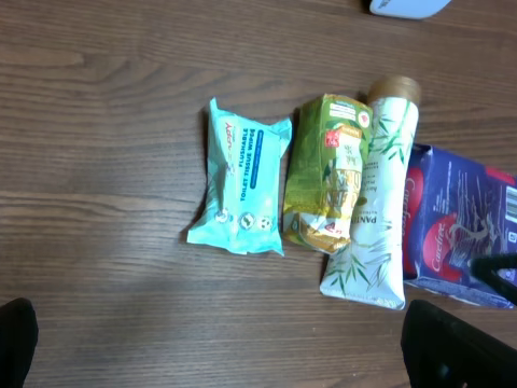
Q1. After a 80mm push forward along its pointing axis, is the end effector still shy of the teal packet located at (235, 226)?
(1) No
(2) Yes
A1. 2

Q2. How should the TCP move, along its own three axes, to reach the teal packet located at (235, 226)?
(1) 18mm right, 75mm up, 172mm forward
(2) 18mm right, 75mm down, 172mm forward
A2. 2

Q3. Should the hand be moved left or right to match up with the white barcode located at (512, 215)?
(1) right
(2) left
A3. 1

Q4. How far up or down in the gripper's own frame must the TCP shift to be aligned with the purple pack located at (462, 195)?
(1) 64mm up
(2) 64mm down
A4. 2

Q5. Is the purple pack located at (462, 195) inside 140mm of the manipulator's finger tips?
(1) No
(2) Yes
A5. 1

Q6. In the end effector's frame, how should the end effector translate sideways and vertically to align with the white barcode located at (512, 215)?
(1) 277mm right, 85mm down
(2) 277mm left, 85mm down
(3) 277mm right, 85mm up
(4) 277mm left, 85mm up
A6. 1

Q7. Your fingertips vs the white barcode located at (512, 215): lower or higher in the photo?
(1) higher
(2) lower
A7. 2

